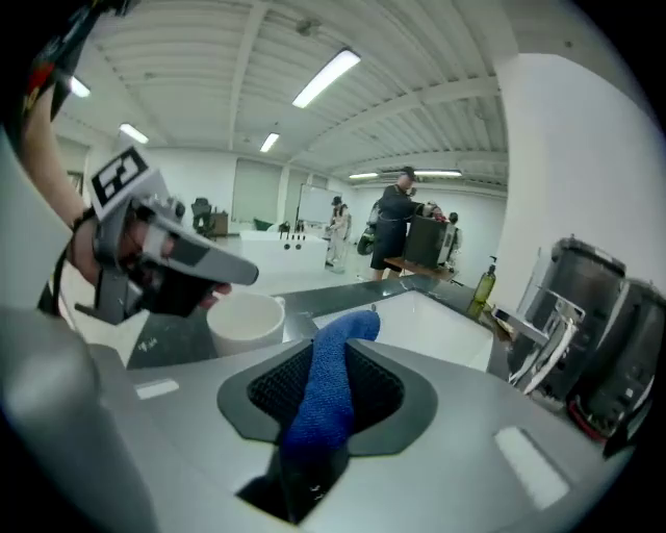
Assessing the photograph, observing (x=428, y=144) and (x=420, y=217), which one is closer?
(x=420, y=217)

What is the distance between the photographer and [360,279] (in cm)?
287.2

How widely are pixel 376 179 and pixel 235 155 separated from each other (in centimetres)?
439.8

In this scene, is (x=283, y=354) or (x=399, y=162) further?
(x=399, y=162)

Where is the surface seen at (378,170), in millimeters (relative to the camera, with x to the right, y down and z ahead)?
(1357, -2762, 4152)

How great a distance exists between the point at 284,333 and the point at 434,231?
5.172ft

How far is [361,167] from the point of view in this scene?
4127 mm

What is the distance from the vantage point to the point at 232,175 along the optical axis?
12.939 feet

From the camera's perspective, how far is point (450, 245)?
1474 mm

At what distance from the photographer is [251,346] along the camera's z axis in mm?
119

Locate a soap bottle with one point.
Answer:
(481, 283)

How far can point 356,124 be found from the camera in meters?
2.146

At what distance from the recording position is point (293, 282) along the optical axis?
243.1 cm

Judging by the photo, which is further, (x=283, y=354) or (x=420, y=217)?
(x=420, y=217)

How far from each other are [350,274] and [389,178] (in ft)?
10.585

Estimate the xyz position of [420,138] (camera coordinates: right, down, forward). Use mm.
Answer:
(1708, -2404, 2317)

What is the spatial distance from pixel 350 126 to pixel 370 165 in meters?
1.815

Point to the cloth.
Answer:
(328, 385)

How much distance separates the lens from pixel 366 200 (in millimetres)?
4794
